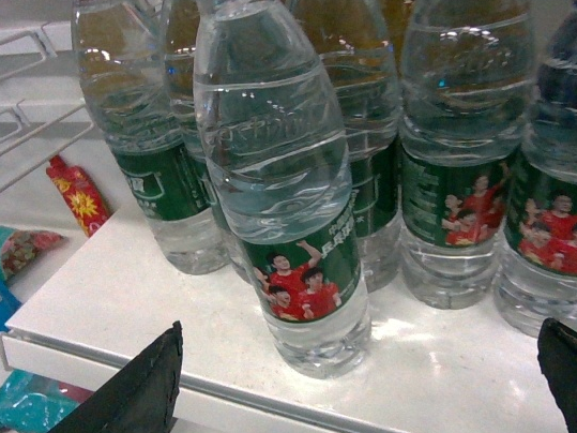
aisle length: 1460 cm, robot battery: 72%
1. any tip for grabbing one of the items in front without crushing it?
Grip gently around the label, keep it upright.
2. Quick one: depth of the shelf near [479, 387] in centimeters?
~23.4 cm
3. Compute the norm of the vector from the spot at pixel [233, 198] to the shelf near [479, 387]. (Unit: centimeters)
~17.8 cm
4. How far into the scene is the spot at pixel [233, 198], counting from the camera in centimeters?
~17.5 cm
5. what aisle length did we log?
The logged aisle length is 1460 cm.
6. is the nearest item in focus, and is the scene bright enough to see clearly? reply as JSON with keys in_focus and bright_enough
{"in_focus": true, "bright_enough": true}
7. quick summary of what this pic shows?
Clear plastic bottles with green labels stand on a white shelf, with dark gripper fingertips at the lower edges and some colourful packets off to the left.
